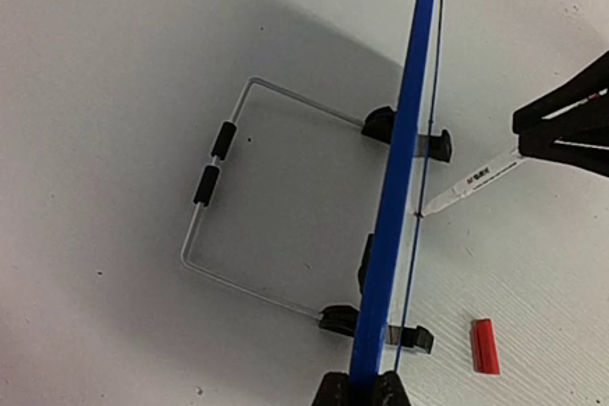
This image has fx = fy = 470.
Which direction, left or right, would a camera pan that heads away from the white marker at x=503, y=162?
left
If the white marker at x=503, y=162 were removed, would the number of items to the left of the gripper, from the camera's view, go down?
no
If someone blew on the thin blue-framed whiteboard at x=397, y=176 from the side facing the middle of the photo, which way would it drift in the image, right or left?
right
